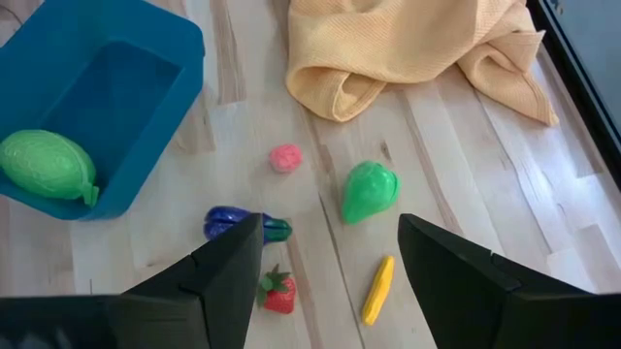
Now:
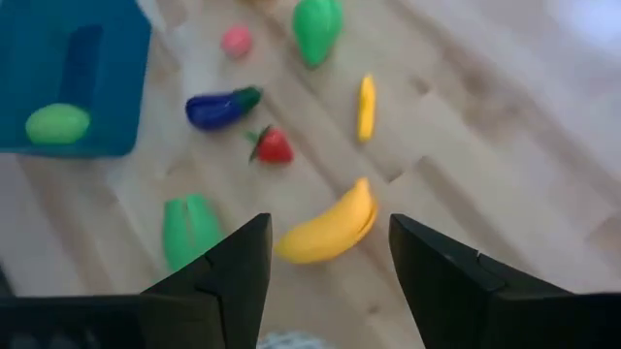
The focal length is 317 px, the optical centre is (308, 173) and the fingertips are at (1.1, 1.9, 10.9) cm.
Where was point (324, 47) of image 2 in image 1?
[364, 213]
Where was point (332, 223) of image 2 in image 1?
out of view
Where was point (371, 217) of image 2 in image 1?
out of view
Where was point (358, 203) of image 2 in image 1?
out of view
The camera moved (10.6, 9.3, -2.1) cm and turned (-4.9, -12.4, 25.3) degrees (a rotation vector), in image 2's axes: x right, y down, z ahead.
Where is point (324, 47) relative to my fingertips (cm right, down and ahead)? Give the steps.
Match in image 1: (364, 213)
Lens distortion: small
Without the rotation = (364, 213) rotated by (4.9, 12.4, -25.3) degrees = (443, 143)
Shift in x = 443 - 324 = 119 px
Pixels from centre = 443 - 308 = 135 px
Depth = (focal length * move right - pixels from centre * move ahead) / shift = (317 * 10.6 - 135 * (-2.1)) / 119 = (3360.2 - (-283.5)) / 119 = 3643.7 / 119 = 30.6 cm
Right of the camera = (x - centre x) * depth / focal length = (324 - 308) * 30.6 / 317 = 1.5 cm
Down from the camera = (y - centre y) * depth / focal length = (47 - 173) * 30.6 / 317 = -12.2 cm
Offset = (right, down, depth) - fingertips = (1.5, -12.2, 30.6) - (1.1, 1.9, 10.9) = (0.4, -14.1, 19.7) cm
Between the fingers? no
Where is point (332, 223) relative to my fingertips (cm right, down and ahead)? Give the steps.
Match in image 1: out of view, so can't triangulate
Estimated depth ≈ 25.6 cm
Right of the camera = (x - centre x) * depth / focal length = (332 - 308) * 25.6 / 317 = 1.9 cm
Down from the camera = (y - centre y) * depth / focal length = (223 - 173) * 25.6 / 317 = 4.0 cm
Offset = (right, down, depth) - fingertips = (1.9, 4.0, 25.6) - (1.1, 1.9, 10.9) = (0.8, 2.1, 14.7) cm
Between the fingers? no
